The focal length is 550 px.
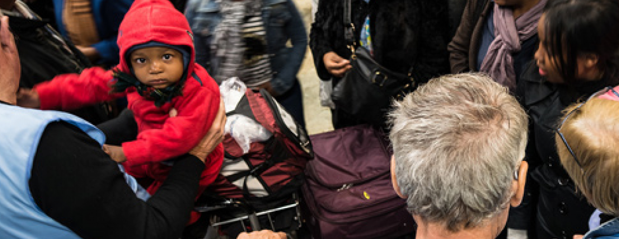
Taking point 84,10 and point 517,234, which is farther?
point 84,10

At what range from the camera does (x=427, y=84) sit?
4.12 feet

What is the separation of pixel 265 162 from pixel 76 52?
126 cm

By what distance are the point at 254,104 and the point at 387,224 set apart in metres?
0.84

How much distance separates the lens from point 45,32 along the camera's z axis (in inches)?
110

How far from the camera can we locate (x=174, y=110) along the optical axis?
2.25 meters

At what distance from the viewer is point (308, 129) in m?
4.67

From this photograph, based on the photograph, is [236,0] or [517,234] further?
[236,0]

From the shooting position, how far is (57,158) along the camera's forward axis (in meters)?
1.59

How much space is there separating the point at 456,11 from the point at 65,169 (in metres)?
2.17

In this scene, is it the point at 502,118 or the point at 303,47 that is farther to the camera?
the point at 303,47

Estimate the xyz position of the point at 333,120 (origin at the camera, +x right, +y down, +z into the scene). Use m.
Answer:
(0.16, 0.01, 3.59)

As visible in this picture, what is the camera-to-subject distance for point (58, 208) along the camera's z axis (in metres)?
1.61

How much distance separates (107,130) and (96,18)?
35.9 inches

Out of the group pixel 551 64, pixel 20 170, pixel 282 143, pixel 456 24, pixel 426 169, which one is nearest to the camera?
pixel 426 169

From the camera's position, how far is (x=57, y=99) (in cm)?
250

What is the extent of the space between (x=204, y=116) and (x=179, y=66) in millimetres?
223

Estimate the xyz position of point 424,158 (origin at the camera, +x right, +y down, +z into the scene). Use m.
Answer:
(0.23, 0.08, 1.05)

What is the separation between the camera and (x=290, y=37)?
323cm

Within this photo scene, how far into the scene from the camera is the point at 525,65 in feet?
8.19

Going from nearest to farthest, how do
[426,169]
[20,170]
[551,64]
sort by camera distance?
[426,169] → [20,170] → [551,64]

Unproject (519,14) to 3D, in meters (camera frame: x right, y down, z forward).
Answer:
(1.03, -0.51, 2.57)

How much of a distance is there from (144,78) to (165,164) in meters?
0.36
